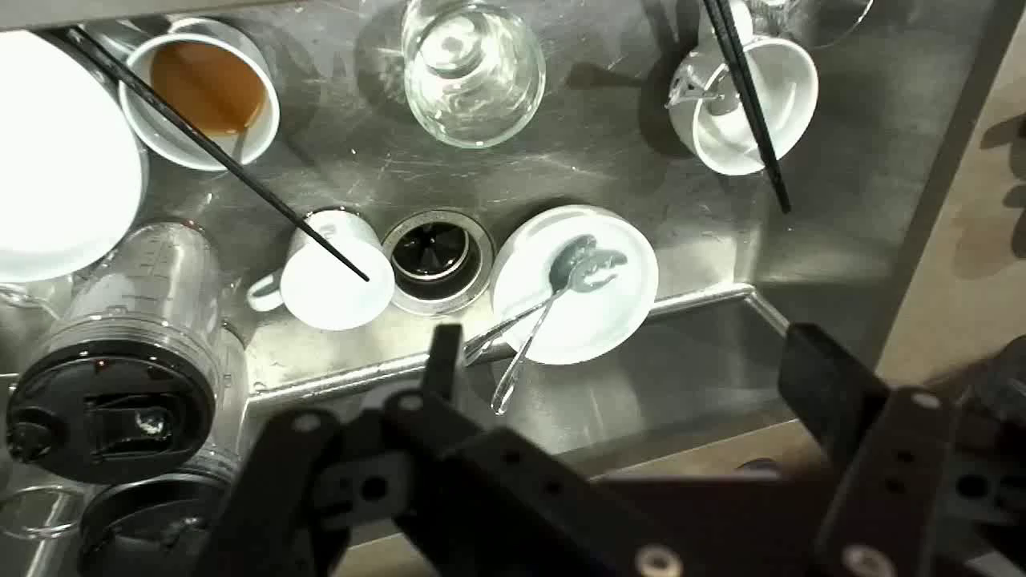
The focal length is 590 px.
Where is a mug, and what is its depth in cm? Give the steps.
Position in the image: (341, 304)
Opposite edges: (288, 248), (374, 318)
Size in pixels = √((374 − 288)² + (318 − 248)²) = 111 px
Physical size ≈ 9.8 cm
Depth = focal length × physical size / size in pixels = 590 × 9.8 / 111 = 52.1 cm
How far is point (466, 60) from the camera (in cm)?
49.2
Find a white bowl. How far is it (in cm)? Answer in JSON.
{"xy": [622, 312], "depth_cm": 64.6}
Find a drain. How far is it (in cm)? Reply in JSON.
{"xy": [434, 256], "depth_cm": 63.4}
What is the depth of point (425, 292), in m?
0.639
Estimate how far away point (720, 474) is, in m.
0.559
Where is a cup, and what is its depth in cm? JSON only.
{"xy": [180, 151], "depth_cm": 43.9}
